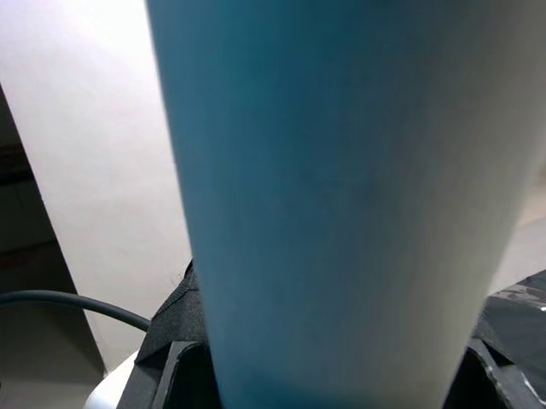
Find the depth of the surface at [179, 331].
1. 13 cm
2. 7 cm
3. 3 cm
=> 2
Looking at this photo, what's the depth of the surface at [454, 274]?
1. 9 cm
2. 5 cm
3. 14 cm
=> 2
how far between the surface at [454, 274] and the surface at [460, 42]
No need to be exact.
=> 3 cm
Estimate how far from the lens the surface at [514, 369] is.
1. 6 cm
2. 2 cm
3. 4 cm
=> 1
Tell me the distance from the viewpoint to the surface at [165, 365].
1. 6 cm
2. 4 cm
3. 1 cm
4. 2 cm
=> 1
Please compare the surface at [179, 292] and the surface at [460, 42] and say which is nearer to the camera.
1. the surface at [179, 292]
2. the surface at [460, 42]
=> 2
Give the depth of the surface at [491, 67] relative to the camera.
1. 7 cm
2. 4 cm
=> 2
Estimate the distance that separates the surface at [179, 292] and the surface at [491, 67].
1. 7 cm
2. 15 cm
3. 2 cm
4. 4 cm
=> 1
